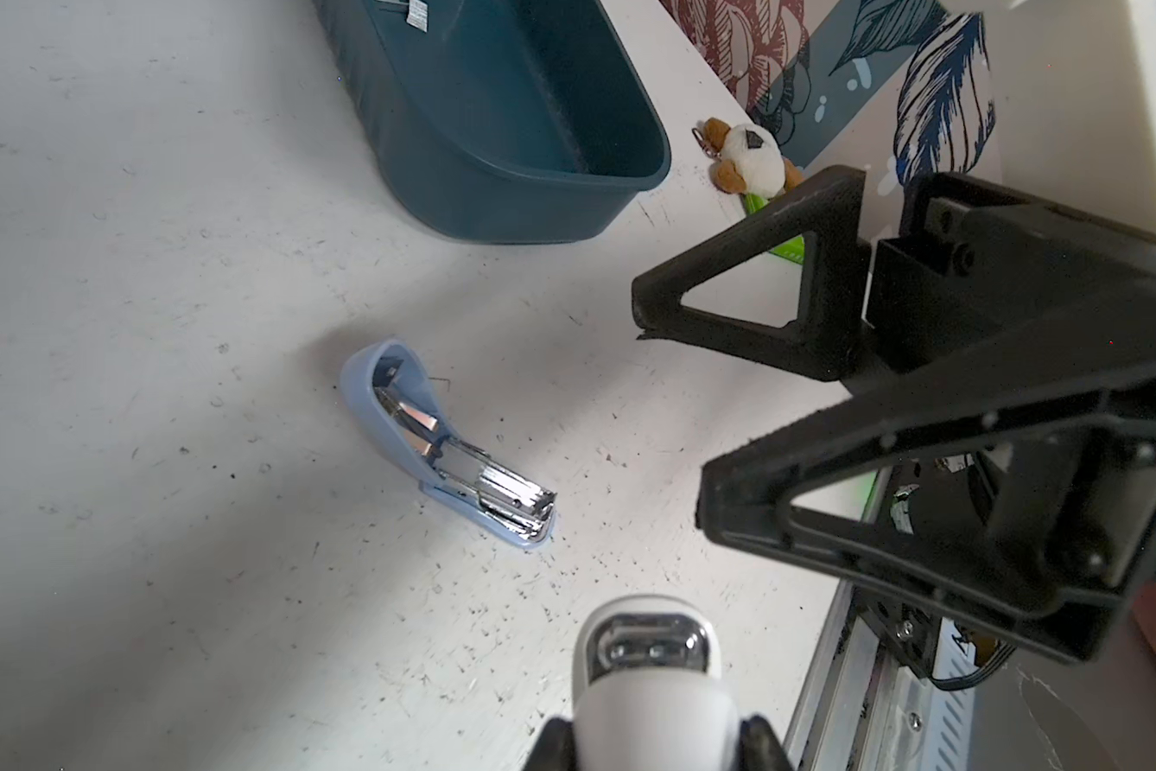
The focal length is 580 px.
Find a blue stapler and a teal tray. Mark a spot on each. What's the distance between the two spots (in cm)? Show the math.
Blue stapler: at (447, 451), depth ≈ 24.2 cm
Teal tray: at (438, 157), depth ≈ 26.0 cm
Gap in the image plane ≈ 12.1 cm
Depth gap = 26.0 - 24.2 = 1.8 cm
Total distance = √(gap in the image plane² + depth gap²) = √(12.1² + 1.8²) = 12.2 cm
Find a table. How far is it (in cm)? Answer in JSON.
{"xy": [53, 442], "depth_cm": 18.3}
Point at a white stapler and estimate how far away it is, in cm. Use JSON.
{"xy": [650, 767], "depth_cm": 7.7}
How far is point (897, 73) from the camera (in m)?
0.566
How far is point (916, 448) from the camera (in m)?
0.097
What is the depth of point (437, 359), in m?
0.276
